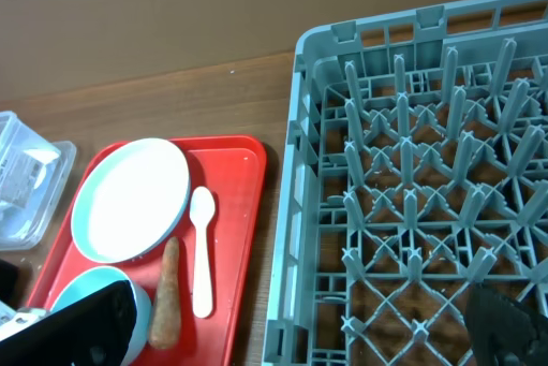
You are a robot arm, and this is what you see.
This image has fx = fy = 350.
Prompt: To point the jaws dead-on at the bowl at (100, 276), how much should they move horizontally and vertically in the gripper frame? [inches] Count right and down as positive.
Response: (-9.2, 8.0)

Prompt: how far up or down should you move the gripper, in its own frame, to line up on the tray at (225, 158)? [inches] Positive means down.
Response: 4.4

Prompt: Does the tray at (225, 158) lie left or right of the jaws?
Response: left

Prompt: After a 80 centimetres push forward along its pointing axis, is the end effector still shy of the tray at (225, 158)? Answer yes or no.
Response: no

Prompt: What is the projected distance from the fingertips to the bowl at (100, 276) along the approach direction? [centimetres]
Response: 23.9

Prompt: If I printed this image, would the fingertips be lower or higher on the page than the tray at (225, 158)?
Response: lower

